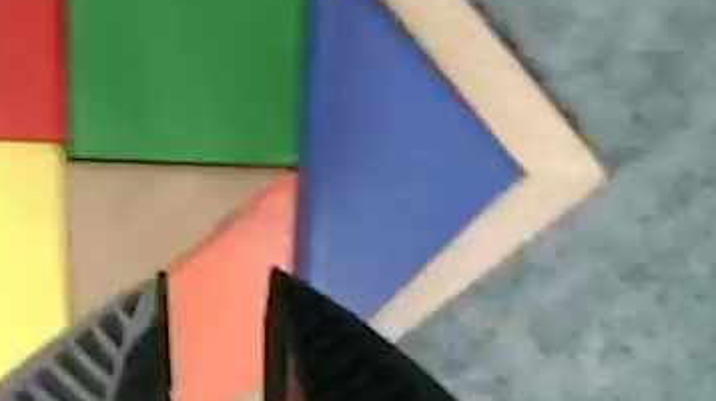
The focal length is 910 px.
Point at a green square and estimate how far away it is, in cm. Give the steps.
Pixel: (189, 9)
Edge pixels: (71, 37), (303, 46)
Apparent span = sqrt((303 - 71)**2 + (46 - 37)**2) = 232 px
Physical span ~ 3.4 cm
Depth = focal length * physical span / apparent span = 910 * 3.4 / 232 = 13.3 cm
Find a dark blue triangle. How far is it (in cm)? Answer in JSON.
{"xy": [402, 163], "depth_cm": 13.8}
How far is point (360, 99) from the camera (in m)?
0.13
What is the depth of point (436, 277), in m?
0.15
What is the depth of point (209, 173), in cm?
14.1
